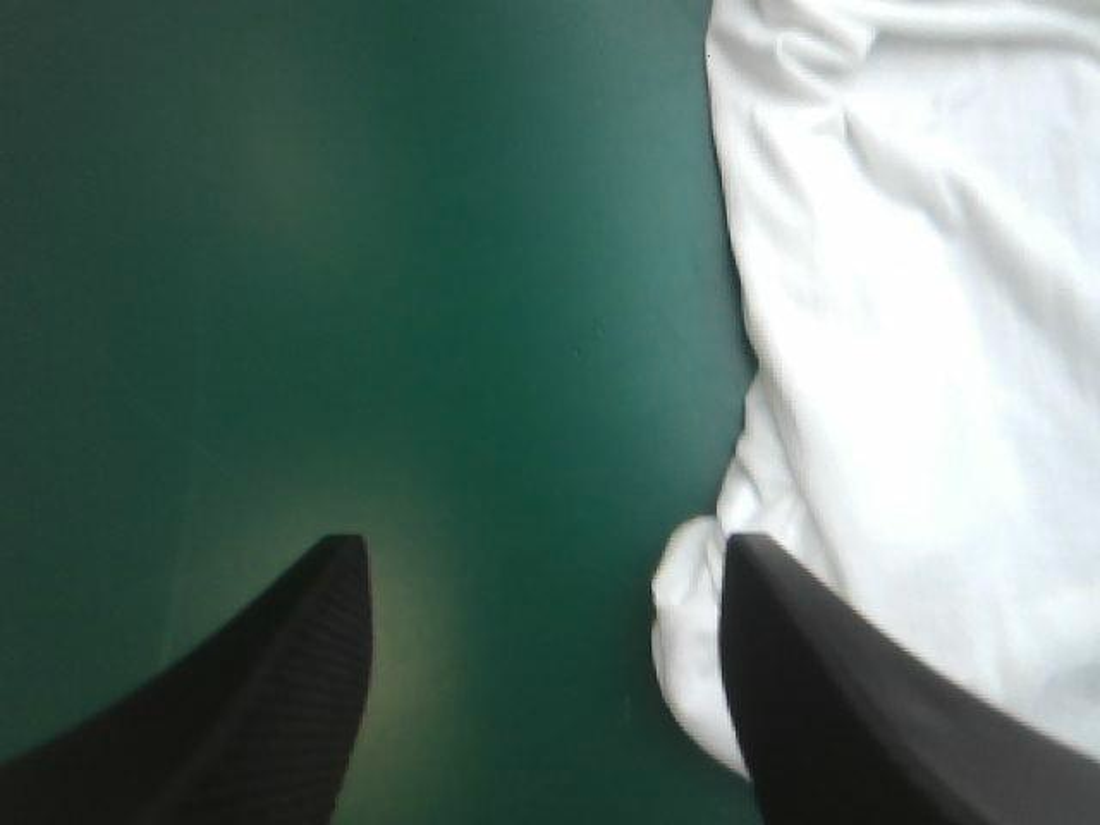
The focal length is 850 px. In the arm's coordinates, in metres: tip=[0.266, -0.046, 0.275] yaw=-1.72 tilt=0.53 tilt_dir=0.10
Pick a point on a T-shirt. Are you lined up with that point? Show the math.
T-shirt: at (911, 344)
Going straight down, the gripper lands at: (628, 530)
Error right in the image: about 0.107 m
Error up in the image: about 0.065 m
Image right, in the arm's axes = (cos(yaw), sin(yaw)) = (cos(-1.72), sin(-1.72)) = (-0.149, -0.989)
Image up, in the arm's axes = (-sin(yaw), cos(yaw)) = (0.989, -0.149)
Move = error right * image right + error up * image up = 0.107 * (-0.149, -0.989) + 0.065 * (0.989, -0.149) = (0.048, -0.116) m
Target = tip + move = (0.266, -0.046) + (0.048, -0.116) = (0.314, -0.162) m
Distance to move = sqrt(0.048^2 + (-0.116)^2) = 0.126 m
Lined up (within 0.02 m)? 0.126 >= 0.02, so no
